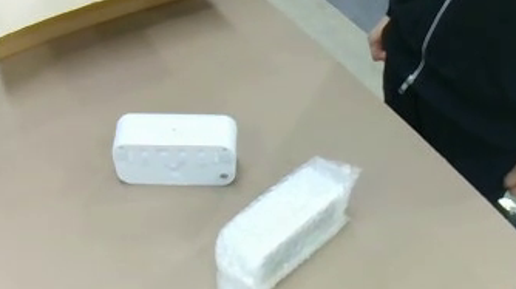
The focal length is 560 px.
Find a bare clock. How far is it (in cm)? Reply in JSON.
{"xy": [175, 147], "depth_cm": 57.9}
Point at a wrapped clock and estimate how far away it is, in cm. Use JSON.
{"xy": [280, 229], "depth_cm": 51.4}
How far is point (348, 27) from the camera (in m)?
2.42
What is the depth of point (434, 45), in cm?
77.9
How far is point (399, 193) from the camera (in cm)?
66.3
